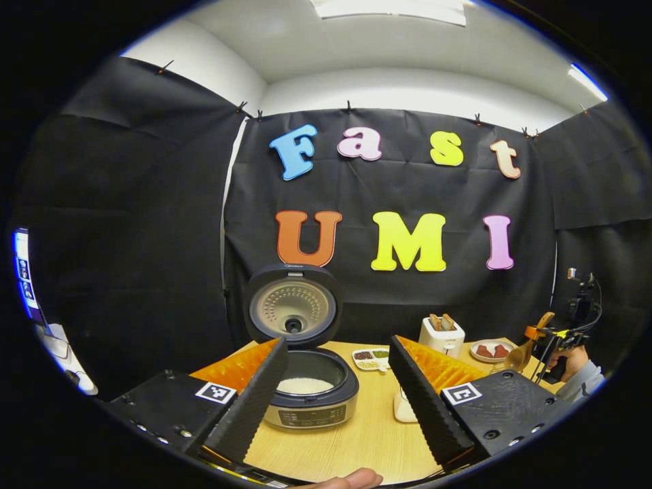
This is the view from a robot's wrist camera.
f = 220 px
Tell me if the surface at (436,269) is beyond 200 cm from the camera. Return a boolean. false
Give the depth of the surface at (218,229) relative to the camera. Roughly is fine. Approximately 96 cm.
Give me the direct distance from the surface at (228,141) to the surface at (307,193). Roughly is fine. Straight line: 56 cm.
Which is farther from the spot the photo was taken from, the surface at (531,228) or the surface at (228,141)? The surface at (228,141).
